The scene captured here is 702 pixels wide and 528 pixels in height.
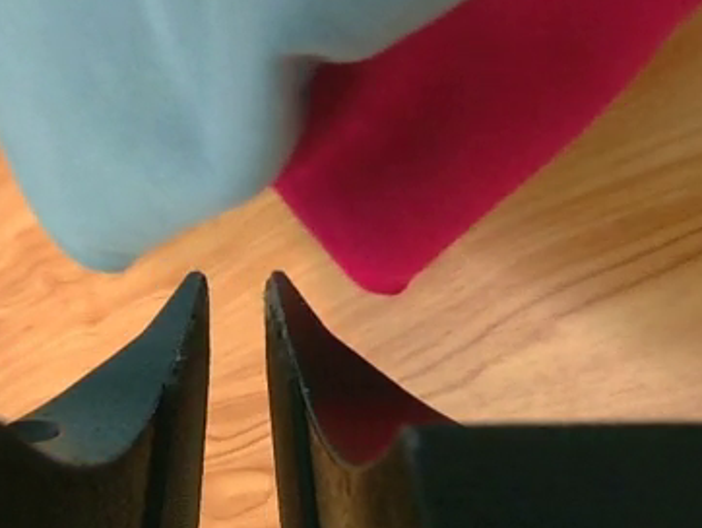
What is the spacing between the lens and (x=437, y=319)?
17.3 centimetres

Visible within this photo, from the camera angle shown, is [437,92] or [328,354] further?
[437,92]

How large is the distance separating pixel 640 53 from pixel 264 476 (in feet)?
0.52

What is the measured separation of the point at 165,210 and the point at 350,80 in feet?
0.16

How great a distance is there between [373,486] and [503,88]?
0.317 ft

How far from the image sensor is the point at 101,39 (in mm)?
151

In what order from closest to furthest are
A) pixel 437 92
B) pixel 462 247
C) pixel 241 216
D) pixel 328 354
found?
pixel 328 354, pixel 437 92, pixel 462 247, pixel 241 216

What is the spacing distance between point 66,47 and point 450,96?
8.5 centimetres

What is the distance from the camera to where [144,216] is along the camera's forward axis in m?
0.17

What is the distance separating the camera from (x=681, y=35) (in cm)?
12.8

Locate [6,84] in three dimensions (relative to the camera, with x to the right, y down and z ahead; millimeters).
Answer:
(-86, -45, 176)

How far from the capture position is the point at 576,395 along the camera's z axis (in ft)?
0.53

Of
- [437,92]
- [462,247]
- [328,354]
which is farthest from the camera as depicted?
[462,247]

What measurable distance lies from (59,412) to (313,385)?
3.0cm

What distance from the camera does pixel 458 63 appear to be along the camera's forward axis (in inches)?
5.14

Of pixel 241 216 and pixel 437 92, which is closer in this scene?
pixel 437 92

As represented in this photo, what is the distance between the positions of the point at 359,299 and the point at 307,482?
115 millimetres

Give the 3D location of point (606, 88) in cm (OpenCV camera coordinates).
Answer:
(4.0, -2.8, 12.4)

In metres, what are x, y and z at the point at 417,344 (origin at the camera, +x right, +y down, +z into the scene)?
(0.015, 0.018, 0.179)

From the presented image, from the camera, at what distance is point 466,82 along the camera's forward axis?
5.17 inches

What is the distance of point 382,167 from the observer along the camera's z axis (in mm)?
144

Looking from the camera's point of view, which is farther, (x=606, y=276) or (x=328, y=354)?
(x=606, y=276)

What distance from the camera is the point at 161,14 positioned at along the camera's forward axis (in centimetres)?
14.1
